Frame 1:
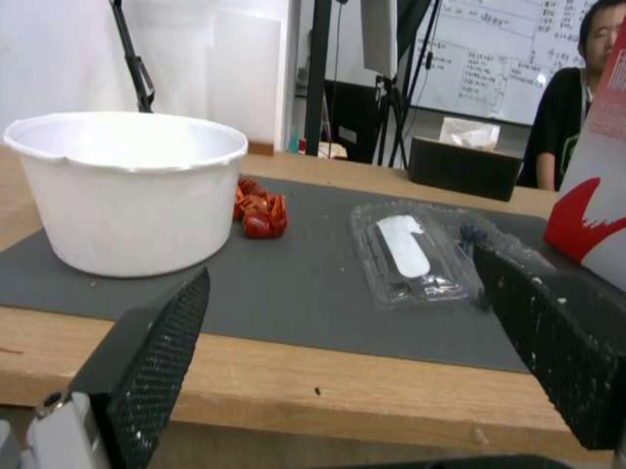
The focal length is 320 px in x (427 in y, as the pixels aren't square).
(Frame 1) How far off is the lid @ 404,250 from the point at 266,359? 189 millimetres
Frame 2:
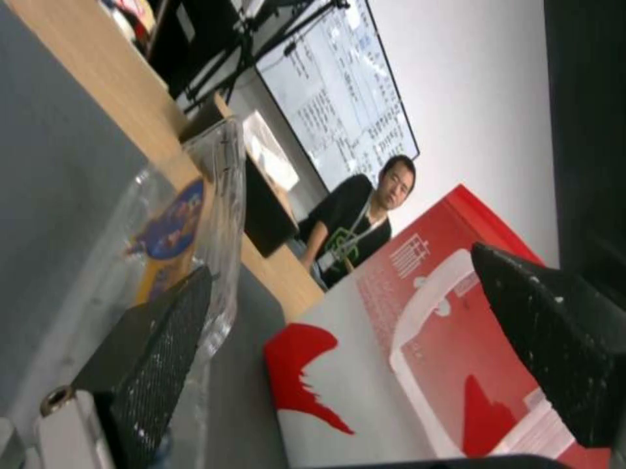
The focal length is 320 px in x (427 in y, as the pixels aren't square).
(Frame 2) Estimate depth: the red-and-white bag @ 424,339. 290 millimetres
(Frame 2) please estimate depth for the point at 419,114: 2787 millimetres
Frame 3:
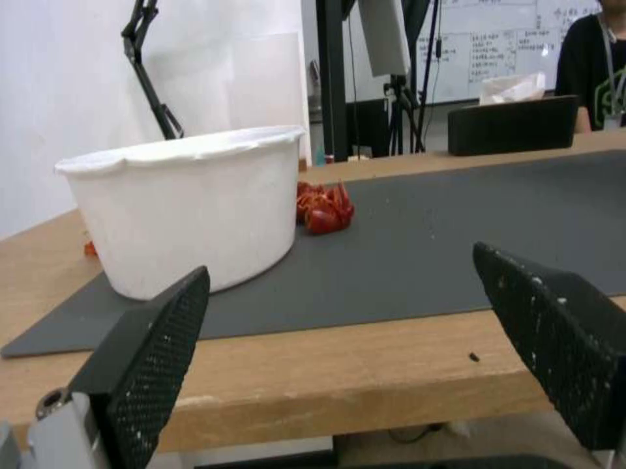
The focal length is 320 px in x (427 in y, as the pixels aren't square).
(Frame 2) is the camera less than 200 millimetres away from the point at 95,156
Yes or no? No
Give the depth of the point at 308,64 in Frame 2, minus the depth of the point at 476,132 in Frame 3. 1753 millimetres
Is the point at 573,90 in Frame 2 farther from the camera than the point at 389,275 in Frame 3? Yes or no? Yes
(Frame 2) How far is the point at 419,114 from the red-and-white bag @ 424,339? 2778 millimetres
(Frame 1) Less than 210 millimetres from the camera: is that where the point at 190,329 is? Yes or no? Yes
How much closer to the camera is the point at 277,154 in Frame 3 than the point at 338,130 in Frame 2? 2478 millimetres
